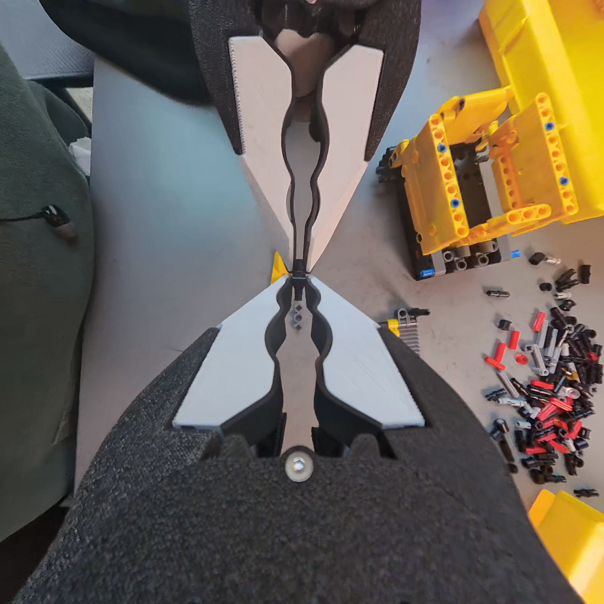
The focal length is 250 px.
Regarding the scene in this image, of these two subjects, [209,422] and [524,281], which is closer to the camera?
[209,422]

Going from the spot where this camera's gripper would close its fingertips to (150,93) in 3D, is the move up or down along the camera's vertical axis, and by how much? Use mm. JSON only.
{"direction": "up", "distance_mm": 161}

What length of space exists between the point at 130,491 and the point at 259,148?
128 millimetres

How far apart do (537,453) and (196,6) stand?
1.140 feet

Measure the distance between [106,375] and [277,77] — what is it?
23.5 centimetres

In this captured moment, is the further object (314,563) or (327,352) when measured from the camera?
(327,352)

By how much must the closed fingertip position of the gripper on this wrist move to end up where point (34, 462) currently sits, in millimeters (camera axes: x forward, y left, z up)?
(26, 188, -128)

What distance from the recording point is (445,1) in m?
0.219

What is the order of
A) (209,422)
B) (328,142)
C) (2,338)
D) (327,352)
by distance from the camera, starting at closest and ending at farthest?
(209,422) < (327,352) < (328,142) < (2,338)

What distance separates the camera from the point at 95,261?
0.208 m

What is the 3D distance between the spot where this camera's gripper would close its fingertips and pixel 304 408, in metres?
0.116

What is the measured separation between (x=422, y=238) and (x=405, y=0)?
114mm

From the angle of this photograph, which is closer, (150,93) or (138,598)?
(138,598)

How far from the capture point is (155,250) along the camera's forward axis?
8.26 inches

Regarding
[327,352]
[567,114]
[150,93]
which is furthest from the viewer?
[150,93]

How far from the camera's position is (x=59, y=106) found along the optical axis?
9.04 inches

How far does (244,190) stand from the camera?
21.3 cm

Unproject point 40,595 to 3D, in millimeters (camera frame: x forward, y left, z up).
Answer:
(40, 41, -46)

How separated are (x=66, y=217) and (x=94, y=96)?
0.124m

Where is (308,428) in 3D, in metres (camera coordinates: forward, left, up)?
(0.207, -0.005, -0.103)

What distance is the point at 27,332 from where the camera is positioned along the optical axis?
155mm

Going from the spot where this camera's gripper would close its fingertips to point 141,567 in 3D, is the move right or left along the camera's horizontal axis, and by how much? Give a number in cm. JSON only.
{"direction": "left", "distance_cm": 2.5}

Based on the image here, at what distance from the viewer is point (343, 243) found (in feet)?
0.700

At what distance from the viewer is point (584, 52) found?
218 mm

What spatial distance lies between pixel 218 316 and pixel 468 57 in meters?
0.309

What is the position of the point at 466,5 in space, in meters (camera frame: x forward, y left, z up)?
(0.220, -0.143, 0.257)

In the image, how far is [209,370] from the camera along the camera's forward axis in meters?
0.077
